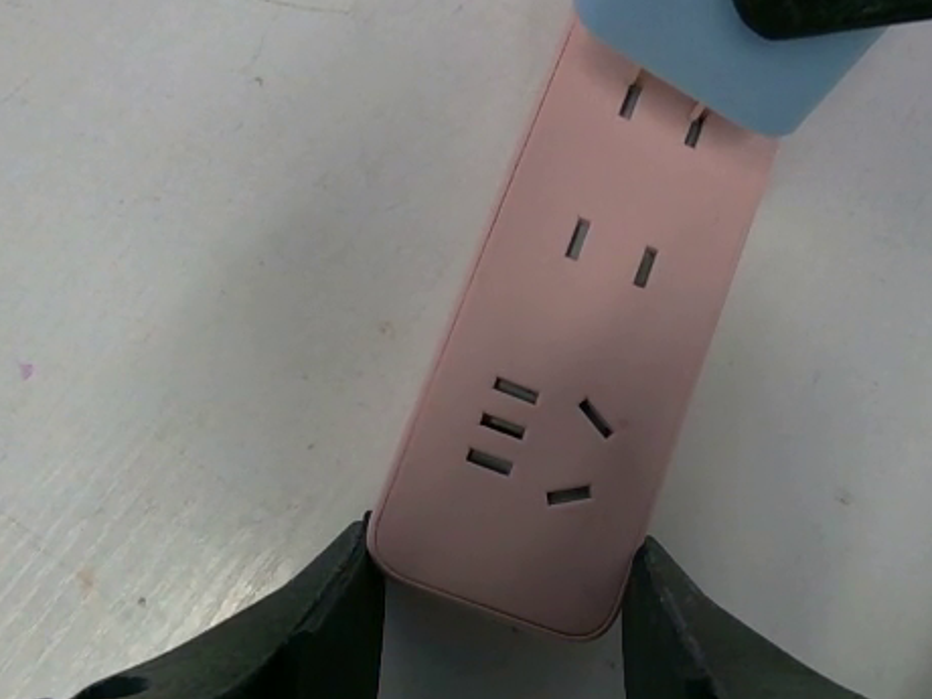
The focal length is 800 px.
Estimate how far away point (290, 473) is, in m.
0.152
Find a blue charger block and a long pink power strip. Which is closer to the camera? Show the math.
Blue charger block: at (665, 15), depth ≈ 11.0 cm
Long pink power strip: at (535, 450), depth ≈ 13.1 cm
Compare the depths: 11.0 < 13.1
Answer: blue charger block
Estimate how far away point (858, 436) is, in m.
0.168
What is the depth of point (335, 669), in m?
0.100
